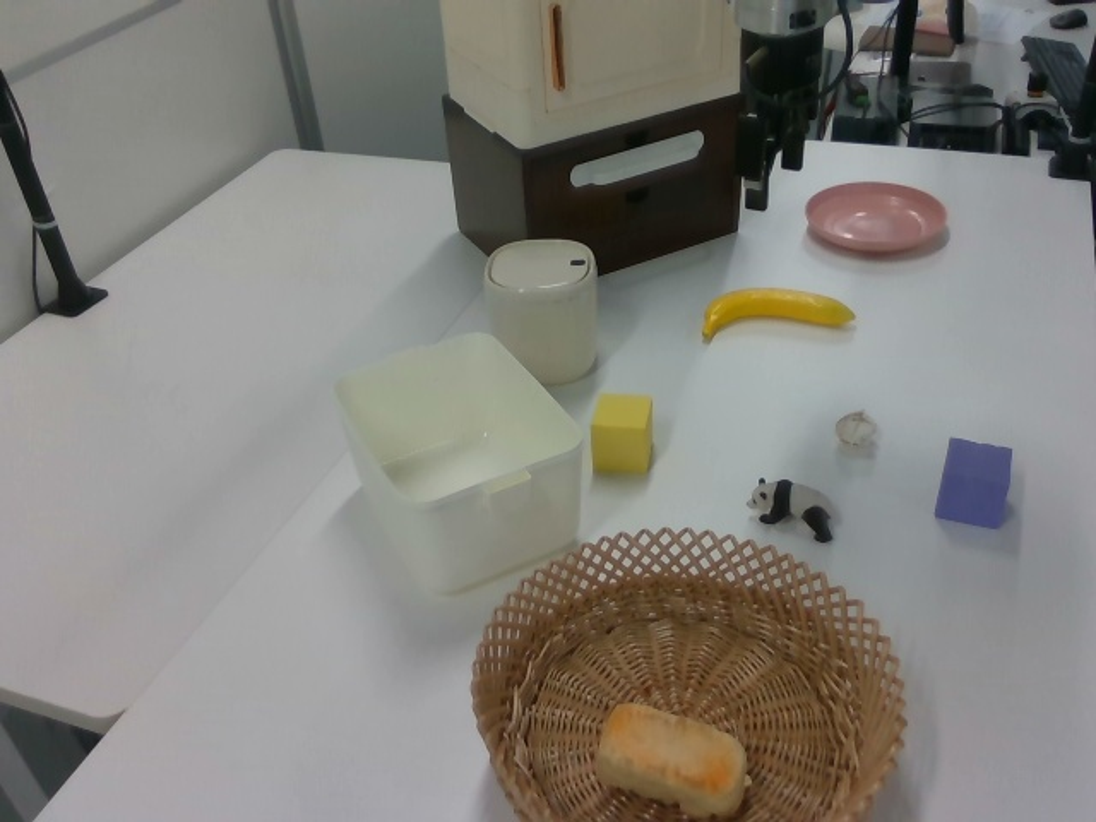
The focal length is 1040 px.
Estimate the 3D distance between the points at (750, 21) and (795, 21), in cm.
3.9
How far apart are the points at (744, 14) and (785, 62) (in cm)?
5.6
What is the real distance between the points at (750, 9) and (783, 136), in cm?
12.4
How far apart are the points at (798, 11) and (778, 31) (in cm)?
2.4
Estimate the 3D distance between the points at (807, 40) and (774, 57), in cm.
3.2
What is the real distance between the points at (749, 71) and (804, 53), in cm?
5.2
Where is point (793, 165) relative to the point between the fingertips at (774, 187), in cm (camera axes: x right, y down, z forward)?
2.5, -2.8, 2.4
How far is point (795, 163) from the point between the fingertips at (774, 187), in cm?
4.5
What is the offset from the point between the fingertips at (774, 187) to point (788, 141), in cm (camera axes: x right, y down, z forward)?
1.6, -5.0, 1.1
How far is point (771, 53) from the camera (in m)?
0.94
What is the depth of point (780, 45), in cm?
93.2
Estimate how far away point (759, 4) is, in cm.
91.1
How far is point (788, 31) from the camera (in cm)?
93.0
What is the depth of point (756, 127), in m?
0.95
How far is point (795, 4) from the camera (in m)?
0.90
